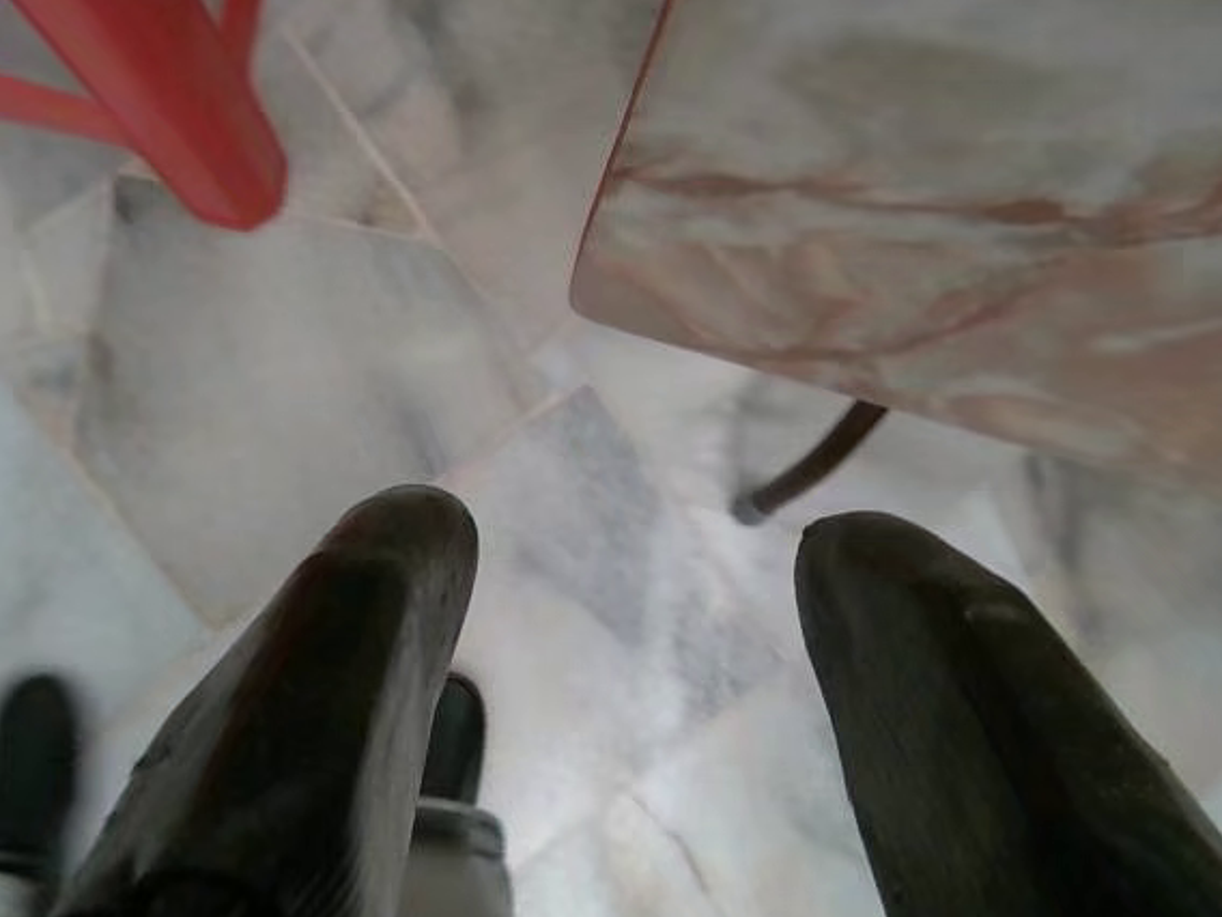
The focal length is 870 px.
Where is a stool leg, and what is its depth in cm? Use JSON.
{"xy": [140, 39], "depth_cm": 44.8}
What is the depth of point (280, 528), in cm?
65.1
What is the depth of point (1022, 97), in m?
0.210
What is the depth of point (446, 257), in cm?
67.9
